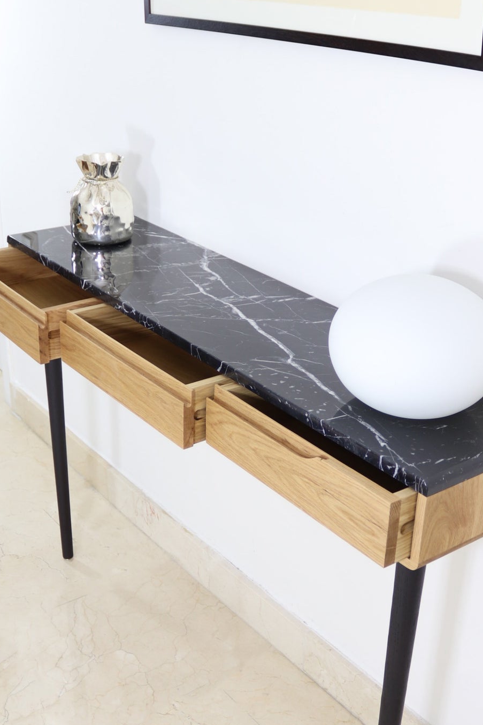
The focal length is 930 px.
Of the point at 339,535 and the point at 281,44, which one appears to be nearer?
the point at 339,535

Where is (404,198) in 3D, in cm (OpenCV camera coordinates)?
(27, -27, 151)

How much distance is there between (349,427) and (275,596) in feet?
2.90

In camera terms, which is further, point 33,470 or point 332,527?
point 33,470

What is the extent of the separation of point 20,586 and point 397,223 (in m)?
1.31

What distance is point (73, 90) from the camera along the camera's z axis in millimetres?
2310

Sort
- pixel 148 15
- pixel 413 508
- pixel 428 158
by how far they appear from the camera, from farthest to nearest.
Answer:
pixel 148 15
pixel 428 158
pixel 413 508

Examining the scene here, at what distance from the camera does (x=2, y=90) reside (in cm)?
264

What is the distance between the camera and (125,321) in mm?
1857

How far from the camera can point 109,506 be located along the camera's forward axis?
8.49 ft

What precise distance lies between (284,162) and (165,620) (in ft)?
3.55

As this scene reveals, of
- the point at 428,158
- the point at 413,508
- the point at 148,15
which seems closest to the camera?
the point at 413,508

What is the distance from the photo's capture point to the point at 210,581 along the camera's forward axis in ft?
7.34

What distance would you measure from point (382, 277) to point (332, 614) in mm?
741

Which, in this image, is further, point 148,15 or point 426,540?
point 148,15

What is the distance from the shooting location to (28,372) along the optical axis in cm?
292

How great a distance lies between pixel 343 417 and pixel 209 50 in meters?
0.90

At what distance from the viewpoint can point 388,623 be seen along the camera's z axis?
5.52 ft

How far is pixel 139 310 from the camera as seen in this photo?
1.67 metres

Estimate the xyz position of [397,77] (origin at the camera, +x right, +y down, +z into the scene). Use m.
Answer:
(0.25, -0.45, 1.46)

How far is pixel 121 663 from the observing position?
6.59ft

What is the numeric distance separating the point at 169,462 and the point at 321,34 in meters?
1.14

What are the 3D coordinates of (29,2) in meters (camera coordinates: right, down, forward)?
(-0.55, -0.93, 2.40)
